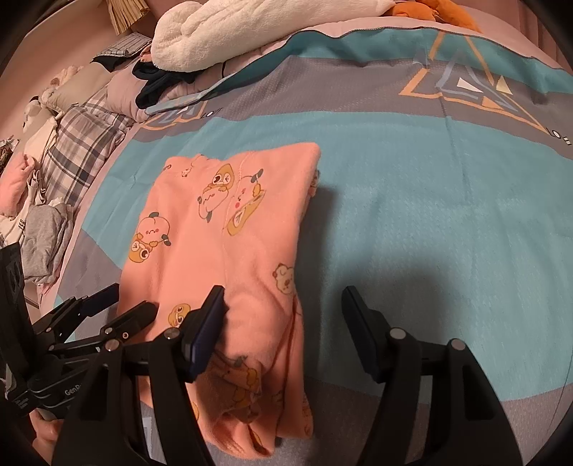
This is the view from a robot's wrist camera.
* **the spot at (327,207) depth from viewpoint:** 15.8cm
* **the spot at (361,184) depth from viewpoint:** 15.8cm
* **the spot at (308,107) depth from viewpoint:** 23.6cm
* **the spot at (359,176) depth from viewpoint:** 16.2cm
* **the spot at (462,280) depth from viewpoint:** 9.9cm
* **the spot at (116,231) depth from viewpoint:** 26.0cm
